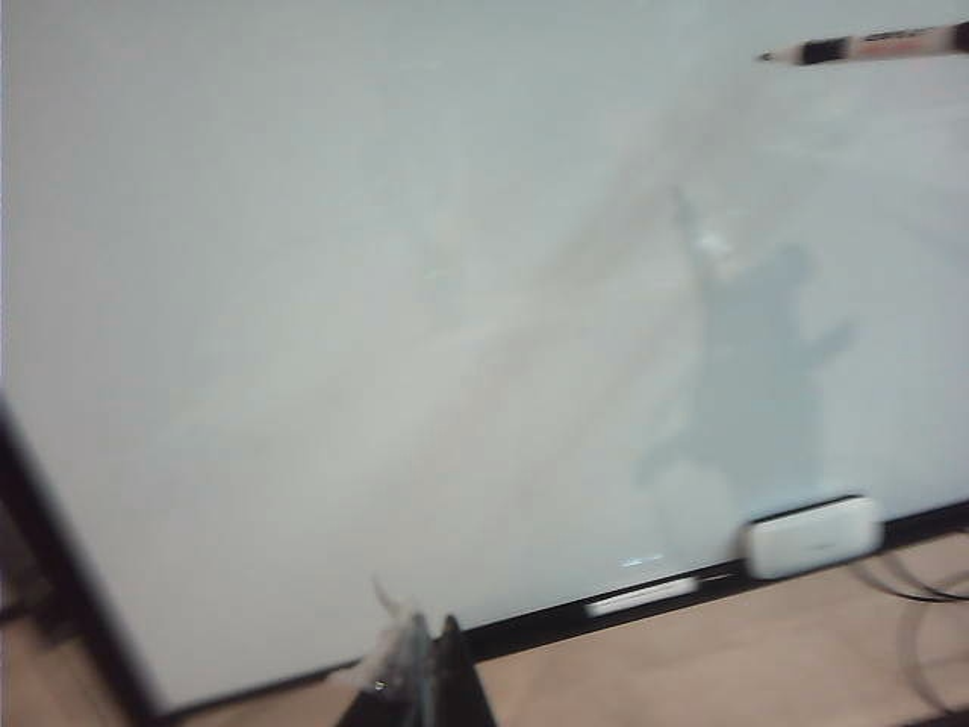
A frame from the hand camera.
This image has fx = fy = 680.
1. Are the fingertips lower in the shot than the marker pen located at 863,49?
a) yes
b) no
a
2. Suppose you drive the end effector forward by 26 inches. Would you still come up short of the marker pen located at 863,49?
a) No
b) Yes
a
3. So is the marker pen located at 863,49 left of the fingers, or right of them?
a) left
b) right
b
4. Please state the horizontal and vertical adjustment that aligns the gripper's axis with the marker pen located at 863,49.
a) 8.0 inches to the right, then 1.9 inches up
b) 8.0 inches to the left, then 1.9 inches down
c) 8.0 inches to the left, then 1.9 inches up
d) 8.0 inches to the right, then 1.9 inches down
a
